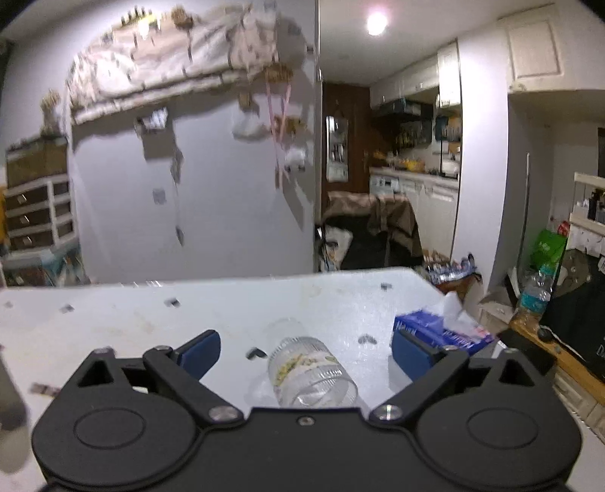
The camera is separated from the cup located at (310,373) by 233 millimeters.
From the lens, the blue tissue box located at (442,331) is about 296 millimeters away.
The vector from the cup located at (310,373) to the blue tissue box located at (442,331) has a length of 168 millimeters.
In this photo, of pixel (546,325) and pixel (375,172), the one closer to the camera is pixel (546,325).
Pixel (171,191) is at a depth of 1042 millimeters.
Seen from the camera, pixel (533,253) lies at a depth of 1361 millimeters.
